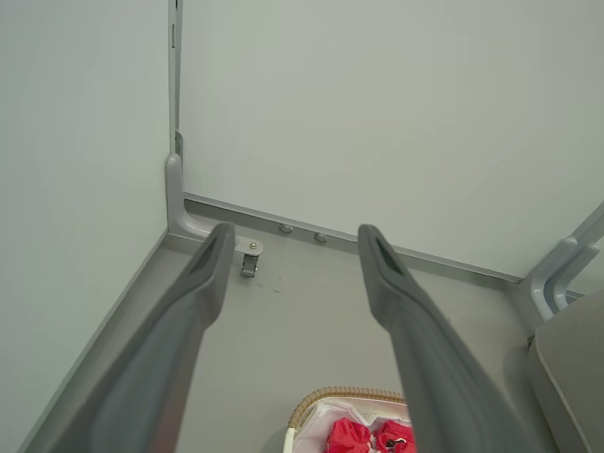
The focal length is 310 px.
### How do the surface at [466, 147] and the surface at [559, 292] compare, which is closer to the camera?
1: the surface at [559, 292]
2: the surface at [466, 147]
2: the surface at [466, 147]

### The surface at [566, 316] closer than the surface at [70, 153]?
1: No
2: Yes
1: No

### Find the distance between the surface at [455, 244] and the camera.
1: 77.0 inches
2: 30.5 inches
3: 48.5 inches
2: 30.5 inches

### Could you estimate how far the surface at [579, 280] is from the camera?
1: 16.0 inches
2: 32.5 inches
2: 32.5 inches

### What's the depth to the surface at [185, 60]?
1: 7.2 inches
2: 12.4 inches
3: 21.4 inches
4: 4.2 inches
3: 21.4 inches

